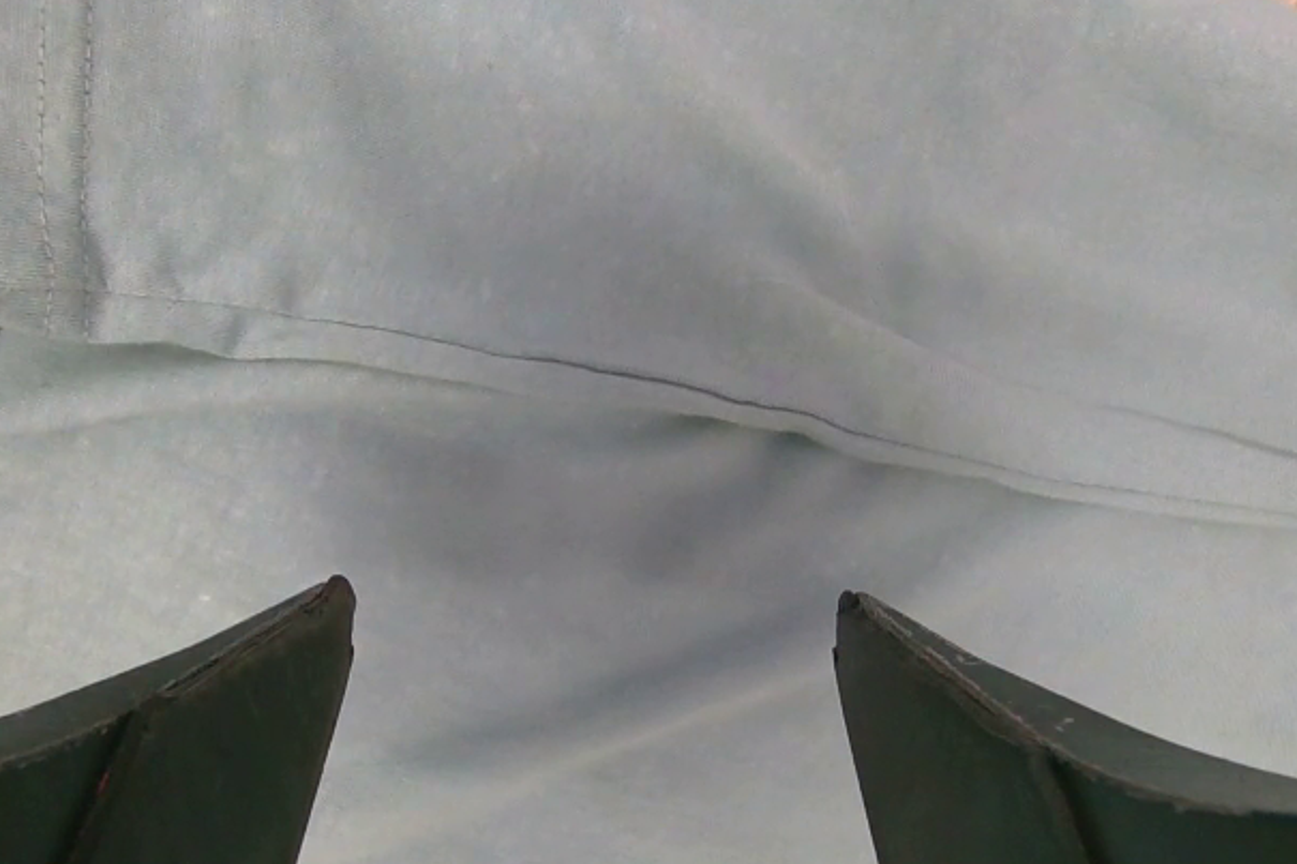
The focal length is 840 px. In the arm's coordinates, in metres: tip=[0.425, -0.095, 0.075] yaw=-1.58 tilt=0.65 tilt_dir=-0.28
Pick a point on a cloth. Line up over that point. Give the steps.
Cloth: pixel (624, 324)
Spot straight below the gripper: (553, 515)
Error right in the image: about 0.017 m
Error up in the image: about 0.046 m
Image right, in the arm's axes = (cos(yaw), sin(yaw)) = (cos(-1.58), sin(-1.58)) = (-0.009, -1.000)
Image up, in the arm's axes = (-sin(yaw), cos(yaw)) = (1.000, -0.009)
Move = error right * image right + error up * image up = 0.017 * (-0.009, -1.000) + 0.046 * (1.000, -0.009) = (0.046, -0.017) m
Goal = tip + move = (0.425, -0.095) + (0.046, -0.017) = (0.471, -0.112) m
Distance to move = sqrt(0.046^2 + (-0.017)^2) = 0.049 m
Lined up to begin with (within 0.02 m)? 0.049 >= 0.02, so no
